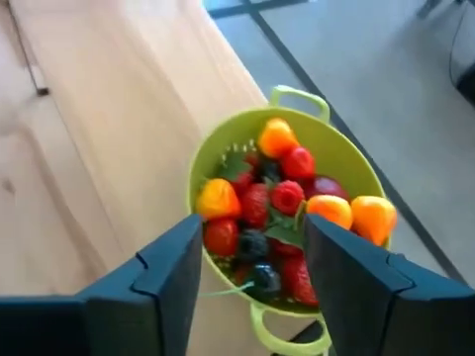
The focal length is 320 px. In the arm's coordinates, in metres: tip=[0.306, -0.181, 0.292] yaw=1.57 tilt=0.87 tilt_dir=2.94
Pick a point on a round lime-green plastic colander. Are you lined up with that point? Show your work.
Round lime-green plastic colander: at (349, 163)
Going straight down, the gripper lands at: (178, 311)
Offset right in the picture ≈ 0.115 m
Offset up in the picture ≈ 0.098 m
Picture right, in the arm's axes = (cos(yaw), sin(yaw)) = (cos(1.57), sin(1.57)) = (0.001, 1.000)
Picture up, in the arm's axes = (-sin(yaw), cos(yaw)) = (-1.000, 0.001)
Move = offset right × picture right + offset up × picture up = 0.115 × (0.001, 1.000) + 0.098 × (-1.000, 0.001) = (-0.098, 0.115) m
New position = tip + move = (0.306, -0.181) + (-0.098, 0.115) = (0.208, -0.066) m
Distance to move = √((-0.098)² + 0.115²) = 0.151 m
Lined up (within 0.02 m)? 0.151 ≥ 0.02, so no
